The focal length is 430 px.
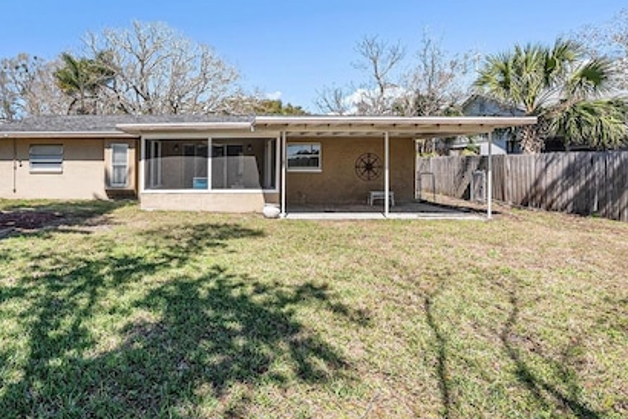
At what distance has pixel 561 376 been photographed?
352cm

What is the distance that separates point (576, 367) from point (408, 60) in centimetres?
2530

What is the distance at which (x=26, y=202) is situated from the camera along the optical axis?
13.3 m

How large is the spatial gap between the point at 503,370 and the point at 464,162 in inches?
569

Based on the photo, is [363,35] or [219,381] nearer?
[219,381]

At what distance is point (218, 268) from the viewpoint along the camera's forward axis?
19.2ft

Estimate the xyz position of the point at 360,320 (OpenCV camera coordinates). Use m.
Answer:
(0.42, 1.05, 4.31)

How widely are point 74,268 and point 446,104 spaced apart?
2431cm

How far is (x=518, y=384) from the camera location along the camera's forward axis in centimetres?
337

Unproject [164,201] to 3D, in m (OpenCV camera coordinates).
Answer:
(-4.20, -0.26, 11.53)

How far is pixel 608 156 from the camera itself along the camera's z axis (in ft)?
37.1

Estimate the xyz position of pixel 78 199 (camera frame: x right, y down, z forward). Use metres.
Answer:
(-8.43, -0.38, 14.40)

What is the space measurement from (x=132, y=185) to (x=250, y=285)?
1152 cm

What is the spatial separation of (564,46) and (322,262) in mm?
11397

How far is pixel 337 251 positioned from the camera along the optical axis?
7.14m

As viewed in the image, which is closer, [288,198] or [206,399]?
[206,399]

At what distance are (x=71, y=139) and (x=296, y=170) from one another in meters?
8.36

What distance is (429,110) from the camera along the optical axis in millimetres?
26000

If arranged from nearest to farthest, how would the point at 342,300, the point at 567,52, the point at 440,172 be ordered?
the point at 342,300 → the point at 567,52 → the point at 440,172

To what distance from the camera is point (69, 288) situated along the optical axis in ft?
15.3

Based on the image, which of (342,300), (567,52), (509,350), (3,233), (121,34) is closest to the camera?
(509,350)

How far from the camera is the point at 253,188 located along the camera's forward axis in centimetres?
1197

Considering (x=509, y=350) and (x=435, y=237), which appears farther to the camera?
(x=435, y=237)
